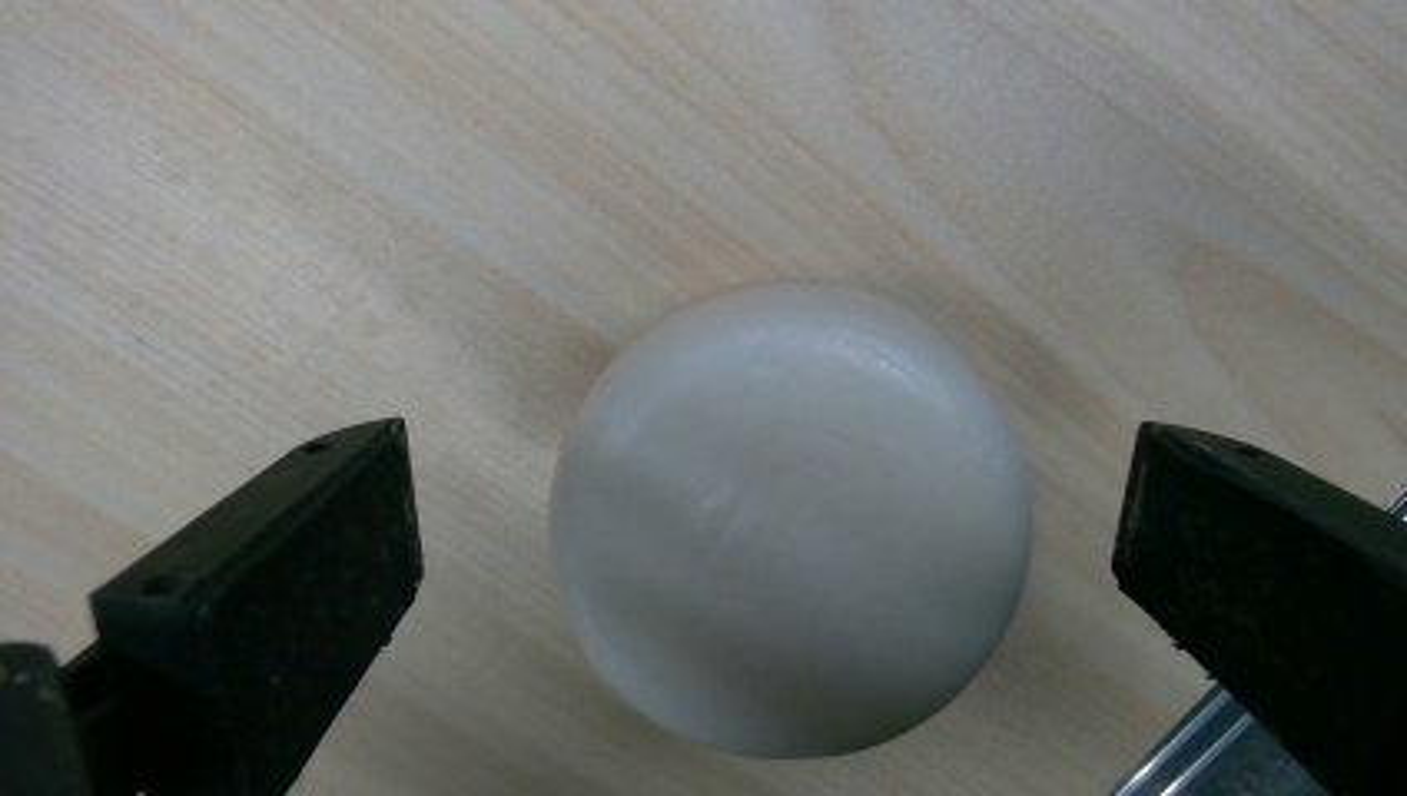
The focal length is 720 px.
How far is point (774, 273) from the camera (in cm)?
11.9
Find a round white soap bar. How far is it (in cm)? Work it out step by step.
Position in the image: (794, 495)
Endpoints: (552, 520), (1027, 520)
Span in the image = 1027 − 552 = 475 px
Physical span ≈ 6.2 cm
Depth = focal length × physical span / span in the image = 720 × 6.2 / 475 = 9.4 cm
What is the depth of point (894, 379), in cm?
8.9
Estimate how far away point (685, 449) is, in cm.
9.0
